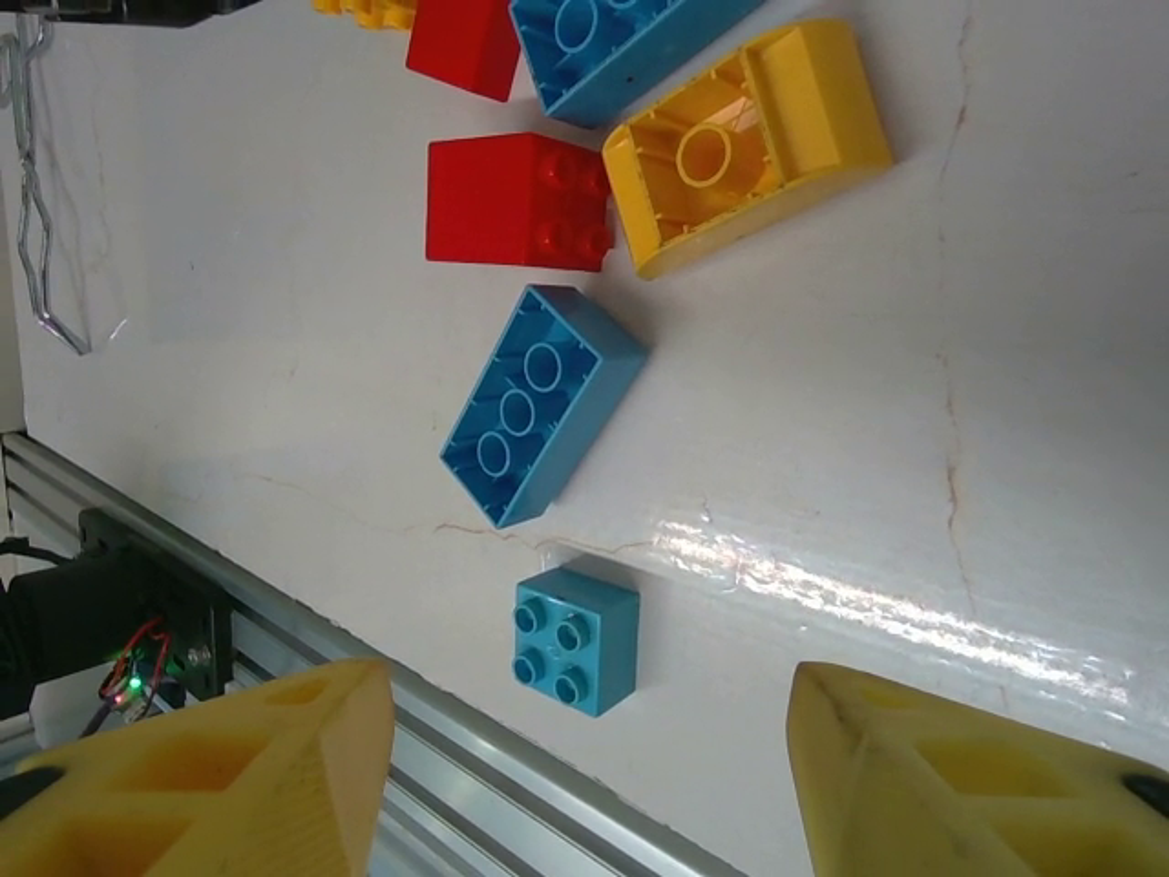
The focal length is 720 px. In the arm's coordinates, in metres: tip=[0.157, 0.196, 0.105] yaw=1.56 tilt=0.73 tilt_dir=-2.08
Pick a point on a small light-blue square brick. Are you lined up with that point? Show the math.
Small light-blue square brick: at (578, 634)
Where the gripper would land if it went straight down: (842, 538)
Error right in the picture ~ -0.062 m
Error up in the picture ~ -0.034 m
Picture right, in the arm's axes = (cos(yaw), sin(yaw)) = (cos(1.56), sin(1.56)) = (0.011, 1.000)
Picture up, in the arm's axes = (-sin(yaw), cos(yaw)) = (-1.000, 0.011)
Move = error right * picture right + error up * picture up = -0.062 * (0.011, 1.000) + (-0.034) * (-1.000, 0.011) = (0.033, -0.062) m
Goal = tip + move = (0.157, 0.196) + (0.033, -0.062) = (0.190, 0.134) m
Length of the move = sqrt(0.033**2 + (-0.062)**2) = 0.070 m
Lined up (within 0.02 m)? 0.070 >= 0.02, so no
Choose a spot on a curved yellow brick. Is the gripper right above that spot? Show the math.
Curved yellow brick: at (746, 147)
Where the gripper would land if it went straight down: (842, 538)
Error right in the picture ~ -0.018 m
Error up in the picture ~ 0.086 m
Picture right, in the arm's axes = (cos(yaw), sin(yaw)) = (cos(1.56), sin(1.56)) = (0.011, 1.000)
Picture up, in the arm's axes = (-sin(yaw), cos(yaw)) = (-1.000, 0.011)
Move = error right * picture right + error up * picture up = -0.018 * (0.011, 1.000) + 0.086 * (-1.000, 0.011) = (-0.086, -0.017) m
Goal = tip + move = (0.157, 0.196) + (-0.086, -0.017) = (0.071, 0.179) m
Length of the move = sqrt((-0.086)**2 + (-0.017)**2) = 0.088 m
Lined up (within 0.02 m)? 0.088 >= 0.02, so no
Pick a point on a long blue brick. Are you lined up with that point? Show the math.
Long blue brick: at (545, 402)
Where the gripper would land if it went straight down: (842, 538)
Error right in the picture ~ -0.075 m
Error up in the picture ~ 0.028 m
Picture right, in the arm's axes = (cos(yaw), sin(yaw)) = (cos(1.56), sin(1.56)) = (0.011, 1.000)
Picture up, in the arm's axes = (-sin(yaw), cos(yaw)) = (-1.000, 0.011)
Move = error right * picture right + error up * picture up = -0.075 * (0.011, 1.000) + 0.028 * (-1.000, 0.011) = (-0.029, -0.075) m
Goal = tip + move = (0.157, 0.196) + (-0.029, -0.075) = (0.128, 0.121) m
Length of the move = sqrt((-0.029)**2 + (-0.075)**2) = 0.080 m
Lined up (within 0.02 m)? 0.080 >= 0.02, so no
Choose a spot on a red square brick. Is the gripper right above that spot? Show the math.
Red square brick: at (517, 201)
Where the gripper would land if it went straight down: (842, 538)
Error right in the picture ~ -0.073 m
Error up in the picture ~ 0.078 m
Picture right, in the arm's axes = (cos(yaw), sin(yaw)) = (cos(1.56), sin(1.56)) = (0.011, 1.000)
Picture up, in the arm's axes = (-sin(yaw), cos(yaw)) = (-1.000, 0.011)
Move = error right * picture right + error up * picture up = -0.073 * (0.011, 1.000) + 0.078 * (-1.000, 0.011) = (-0.079, -0.072) m
Goal = tip + move = (0.157, 0.196) + (-0.079, -0.072) = (0.078, 0.124) m
Length of the move = sqrt((-0.079)**2 + (-0.072)**2) = 0.107 m
Lined up (within 0.02 m)? 0.107 >= 0.02, so no
